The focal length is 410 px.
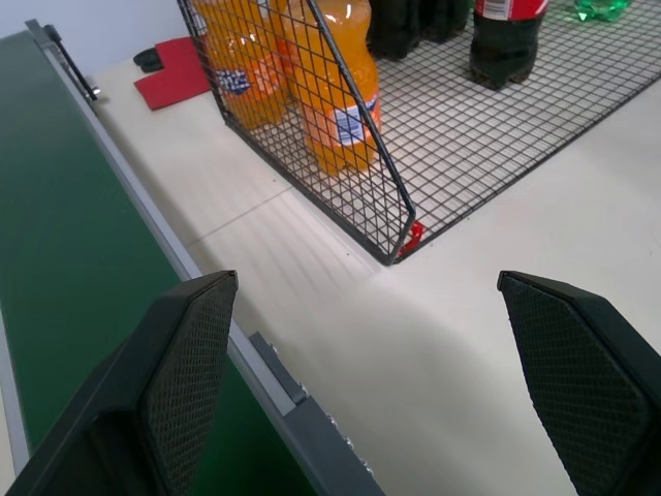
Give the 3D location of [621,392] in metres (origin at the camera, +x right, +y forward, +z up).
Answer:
(0.044, 0.062, -0.022)

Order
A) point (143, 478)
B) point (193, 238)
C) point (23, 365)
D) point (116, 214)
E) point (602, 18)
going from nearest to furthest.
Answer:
point (143, 478) → point (23, 365) → point (116, 214) → point (193, 238) → point (602, 18)

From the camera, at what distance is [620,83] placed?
0.367m

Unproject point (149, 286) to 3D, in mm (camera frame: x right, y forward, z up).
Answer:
(-85, 190, -18)

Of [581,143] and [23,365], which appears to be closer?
[23,365]

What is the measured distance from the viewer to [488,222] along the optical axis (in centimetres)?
28.6

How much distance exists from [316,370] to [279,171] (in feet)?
0.612

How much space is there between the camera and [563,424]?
0.252ft

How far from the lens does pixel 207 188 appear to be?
0.357 metres

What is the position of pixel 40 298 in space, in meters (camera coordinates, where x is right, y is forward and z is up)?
(-0.138, 0.191, -0.023)

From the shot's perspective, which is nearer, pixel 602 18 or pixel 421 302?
pixel 421 302

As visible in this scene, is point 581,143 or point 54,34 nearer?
point 581,143

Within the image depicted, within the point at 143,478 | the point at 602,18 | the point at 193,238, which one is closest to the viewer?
the point at 143,478

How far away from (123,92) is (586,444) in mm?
566

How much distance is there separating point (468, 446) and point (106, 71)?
0.601 metres

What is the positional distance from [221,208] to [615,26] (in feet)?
1.486

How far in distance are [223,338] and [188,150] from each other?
0.343m

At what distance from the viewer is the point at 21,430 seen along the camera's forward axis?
0.150m

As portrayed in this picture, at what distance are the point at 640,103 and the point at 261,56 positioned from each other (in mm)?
325

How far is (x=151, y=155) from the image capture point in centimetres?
40.0

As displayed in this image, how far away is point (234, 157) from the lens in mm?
380

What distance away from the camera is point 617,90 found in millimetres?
361

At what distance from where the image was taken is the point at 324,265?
285 millimetres
